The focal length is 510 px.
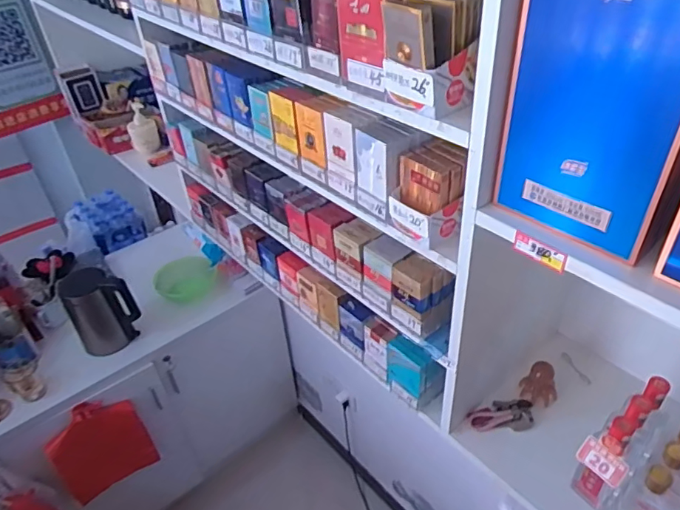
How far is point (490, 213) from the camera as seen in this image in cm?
50.6

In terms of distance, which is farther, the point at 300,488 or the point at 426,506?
the point at 300,488

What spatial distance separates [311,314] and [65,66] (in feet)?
4.234

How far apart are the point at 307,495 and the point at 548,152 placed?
192.5 cm

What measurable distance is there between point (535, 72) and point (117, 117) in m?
1.480

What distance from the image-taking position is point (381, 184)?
0.609m

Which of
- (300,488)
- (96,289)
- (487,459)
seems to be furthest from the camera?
(300,488)

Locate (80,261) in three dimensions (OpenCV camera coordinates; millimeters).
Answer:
(-879, 21, 1791)

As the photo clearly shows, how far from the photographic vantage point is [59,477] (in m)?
1.513

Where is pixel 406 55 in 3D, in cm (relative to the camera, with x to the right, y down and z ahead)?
(6.3, -18.9, 47.9)

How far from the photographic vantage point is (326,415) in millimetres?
2065

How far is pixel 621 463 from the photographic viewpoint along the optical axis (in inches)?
22.79

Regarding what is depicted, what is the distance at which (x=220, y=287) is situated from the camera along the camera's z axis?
174.7 centimetres

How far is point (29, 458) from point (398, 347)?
120.6 centimetres

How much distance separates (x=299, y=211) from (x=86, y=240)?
140.8 cm

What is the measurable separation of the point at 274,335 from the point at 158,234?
0.644 metres

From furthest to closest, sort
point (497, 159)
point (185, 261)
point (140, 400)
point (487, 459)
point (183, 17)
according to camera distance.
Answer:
point (185, 261) → point (140, 400) → point (183, 17) → point (487, 459) → point (497, 159)

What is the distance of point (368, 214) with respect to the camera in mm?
655

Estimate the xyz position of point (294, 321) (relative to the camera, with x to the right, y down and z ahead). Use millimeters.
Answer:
(-170, 251, 1947)

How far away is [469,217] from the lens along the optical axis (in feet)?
1.689

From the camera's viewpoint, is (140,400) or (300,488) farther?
(300,488)

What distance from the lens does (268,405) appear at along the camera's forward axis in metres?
2.107
